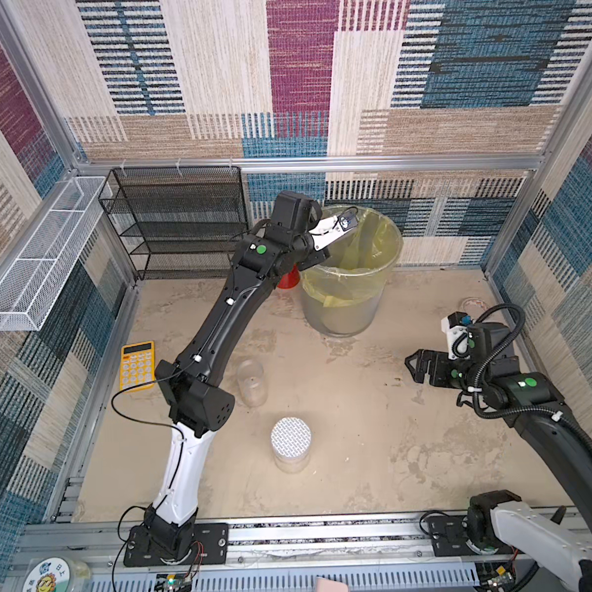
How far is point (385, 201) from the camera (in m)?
1.084
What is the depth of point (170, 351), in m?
1.046
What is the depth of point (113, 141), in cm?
91.6
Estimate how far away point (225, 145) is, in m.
0.933
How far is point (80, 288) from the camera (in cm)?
98.8
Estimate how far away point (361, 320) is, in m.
1.087
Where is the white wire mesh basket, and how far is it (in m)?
(81, 202), 0.934 m
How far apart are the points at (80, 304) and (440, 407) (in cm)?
96.7
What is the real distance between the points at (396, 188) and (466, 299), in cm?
39.3
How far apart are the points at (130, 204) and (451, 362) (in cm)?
91.2
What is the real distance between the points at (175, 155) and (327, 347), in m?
0.642
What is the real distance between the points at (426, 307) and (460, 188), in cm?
35.1
